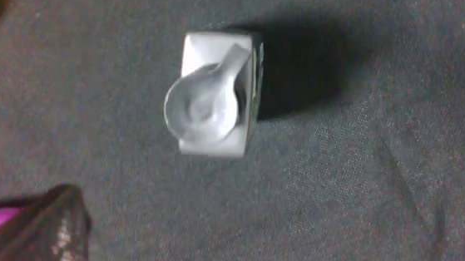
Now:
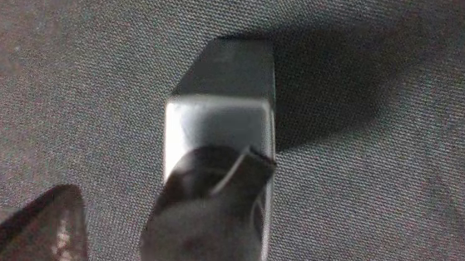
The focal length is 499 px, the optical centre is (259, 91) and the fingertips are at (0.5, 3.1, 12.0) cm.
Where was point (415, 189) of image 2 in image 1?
[368, 155]
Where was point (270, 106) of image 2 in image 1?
[253, 42]
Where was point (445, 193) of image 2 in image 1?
[391, 159]
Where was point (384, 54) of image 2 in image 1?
[345, 44]
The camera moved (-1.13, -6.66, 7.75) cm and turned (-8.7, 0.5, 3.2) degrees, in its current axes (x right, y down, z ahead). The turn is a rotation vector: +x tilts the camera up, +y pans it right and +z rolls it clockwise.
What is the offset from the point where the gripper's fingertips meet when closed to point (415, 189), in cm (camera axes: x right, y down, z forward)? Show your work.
Match in image 1: (368, 155)
Lens distortion: small
With the camera's turn undone = (368, 155) rotated by (8.7, -0.5, -3.2) degrees = (364, 73)
Disparity in y = 73 - 189 = -116 px
Pixels from centre = 73 - 91 = -18 px
Depth = (focal length × move down - pixels from centre × move ahead) / disparity = (499 × (-6.66) - (-18) × 7.75) / (-116) = (-3323.34 - (-139.5)) / (-116) = -3183.84 / (-116) = 27.4 cm
Right of the camera = (x - centre x) × depth / focal length = (415 - 259) × 27.4 / 499 = 8.6 cm
Down from the camera = (y - centre y) × depth / focal length = (189 - 91) × 27.4 / 499 = 5.4 cm
From the fingertips = (right, down, depth) - fingertips = (8.6, 5.4, 27.4) - (0.5, 3.1, 12.0) = (8.1, 2.3, 15.4) cm
Between the fingers? no
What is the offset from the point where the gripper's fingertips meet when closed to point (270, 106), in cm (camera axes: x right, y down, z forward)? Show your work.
Match in image 1: (253, 42)
Lens distortion: small
With the camera's turn undone = (253, 42) rotated by (8.7, -0.5, -3.2) degrees = (243, -36)
Disparity in y = -36 - 106 = -142 px
Pixels from centre = -36 - 91 = -127 px
Depth = (focal length × move down - pixels from centre × move ahead) / disparity = (499 × (-6.66) - (-127) × 7.75) / (-142) = (-3323.34 - (-984.25)) / (-142) = -2339.09 / (-142) = 16.5 cm
Right of the camera = (x - centre x) × depth / focal length = (270 - 259) × 16.5 / 499 = 0.4 cm
Down from the camera = (y - centre y) × depth / focal length = (106 - 91) × 16.5 / 499 = 0.5 cm
From the fingertips = (right, down, depth) - fingertips = (0.4, 0.5, 16.5) - (0.5, 3.1, 12.0) = (-0.1, -2.6, 4.5) cm
Between the fingers? no
